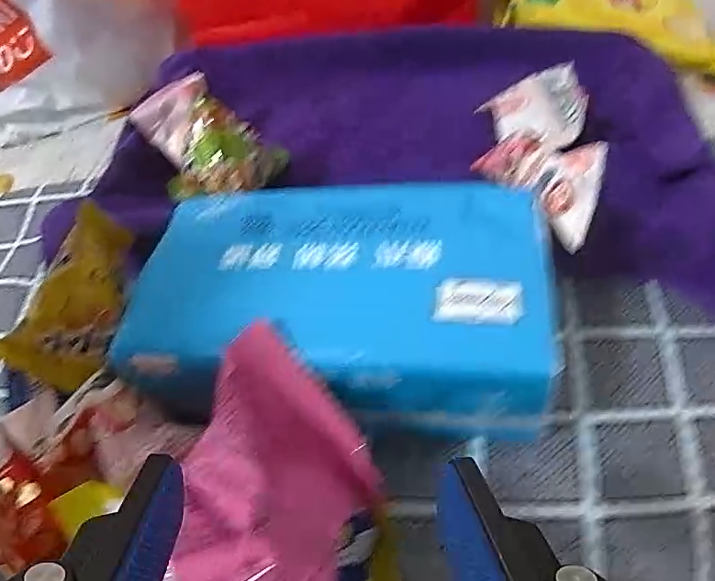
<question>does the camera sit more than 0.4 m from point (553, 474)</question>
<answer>No.</answer>
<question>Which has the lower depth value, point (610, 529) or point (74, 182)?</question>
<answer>Point (610, 529).</answer>
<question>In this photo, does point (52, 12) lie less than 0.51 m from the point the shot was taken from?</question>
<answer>Yes.</answer>
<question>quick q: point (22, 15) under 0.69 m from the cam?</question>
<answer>Yes.</answer>
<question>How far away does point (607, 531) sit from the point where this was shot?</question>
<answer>About 0.174 m.</answer>
